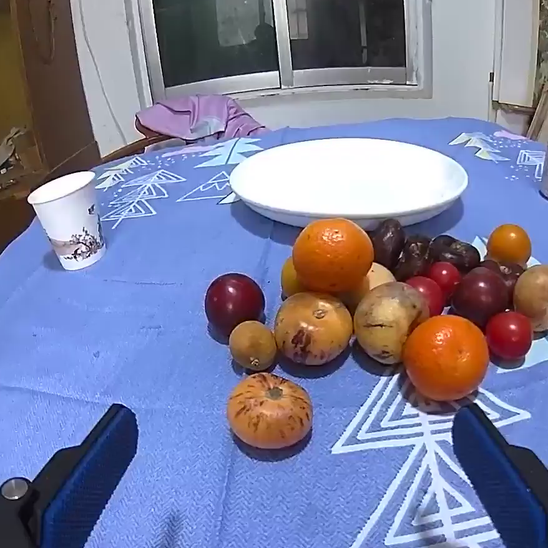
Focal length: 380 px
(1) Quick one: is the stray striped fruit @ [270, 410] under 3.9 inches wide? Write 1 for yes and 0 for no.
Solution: 1
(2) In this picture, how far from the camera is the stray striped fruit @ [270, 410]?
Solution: 6.6 inches
